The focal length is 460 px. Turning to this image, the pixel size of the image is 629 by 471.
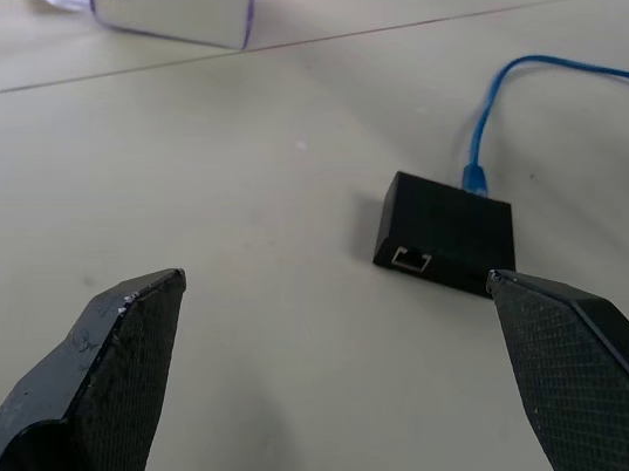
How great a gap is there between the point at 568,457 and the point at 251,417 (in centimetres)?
7.5

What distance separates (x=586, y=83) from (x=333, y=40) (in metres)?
0.183

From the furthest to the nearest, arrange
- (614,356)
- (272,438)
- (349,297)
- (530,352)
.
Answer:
(349,297) → (272,438) → (530,352) → (614,356)

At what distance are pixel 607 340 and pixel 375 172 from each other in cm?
15.7

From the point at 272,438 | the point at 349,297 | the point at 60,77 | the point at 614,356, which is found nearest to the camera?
the point at 614,356

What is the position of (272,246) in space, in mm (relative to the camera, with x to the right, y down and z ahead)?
(-16, 4, 173)

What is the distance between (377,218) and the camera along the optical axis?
19.7 cm

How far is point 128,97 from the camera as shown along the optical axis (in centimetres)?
21.6

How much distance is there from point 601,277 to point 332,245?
118 millimetres

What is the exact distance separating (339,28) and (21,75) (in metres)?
0.194

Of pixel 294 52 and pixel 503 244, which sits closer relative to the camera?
pixel 503 244

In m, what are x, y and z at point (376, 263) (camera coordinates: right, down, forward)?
(0.024, 0.011, 0.180)

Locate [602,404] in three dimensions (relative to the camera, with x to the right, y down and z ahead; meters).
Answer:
(0.040, 0.024, 0.066)

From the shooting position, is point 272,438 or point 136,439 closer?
point 136,439

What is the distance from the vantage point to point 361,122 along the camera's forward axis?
0.243 metres

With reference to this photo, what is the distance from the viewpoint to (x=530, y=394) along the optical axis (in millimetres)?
85

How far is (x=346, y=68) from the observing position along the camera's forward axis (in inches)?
10.99

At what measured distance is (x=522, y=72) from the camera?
328 millimetres

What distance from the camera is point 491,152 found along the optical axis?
249 millimetres

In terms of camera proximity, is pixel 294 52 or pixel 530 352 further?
pixel 294 52

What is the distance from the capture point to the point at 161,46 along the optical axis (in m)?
0.252

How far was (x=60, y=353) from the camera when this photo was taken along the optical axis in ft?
0.209

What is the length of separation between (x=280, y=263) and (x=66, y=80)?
14.0cm
